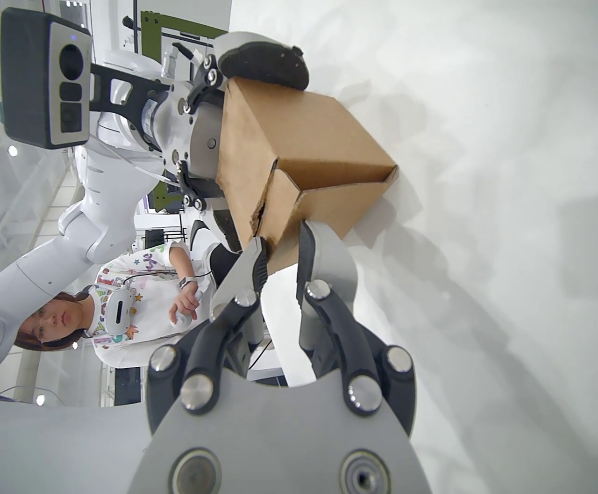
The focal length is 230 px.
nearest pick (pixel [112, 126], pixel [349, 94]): pixel [349, 94]
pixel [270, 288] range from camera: 34.2 cm
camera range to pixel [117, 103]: 17.2 cm
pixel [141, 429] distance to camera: 31.7 cm
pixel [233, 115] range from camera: 13.2 cm
